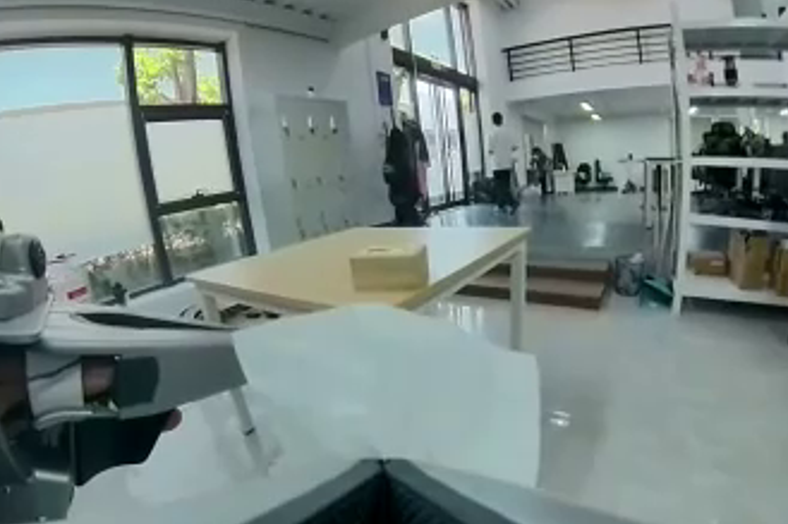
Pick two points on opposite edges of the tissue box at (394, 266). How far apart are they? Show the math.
True span ≈ 17.4 cm
Edge pixels: (350, 266), (427, 266)
Apparent span = 427 − 350 = 77 px
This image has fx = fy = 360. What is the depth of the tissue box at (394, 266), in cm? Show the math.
Depth = focal length × true span / apparent span = 360 × 17.4 / 77 = 81.4 cm
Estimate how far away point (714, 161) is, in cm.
161.7
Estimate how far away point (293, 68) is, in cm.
325.4
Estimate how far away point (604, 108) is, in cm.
460.5
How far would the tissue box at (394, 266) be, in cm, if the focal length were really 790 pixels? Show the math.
Depth = focal length × true span / apparent span = 790 × 17.4 / 77 = 178.5 cm
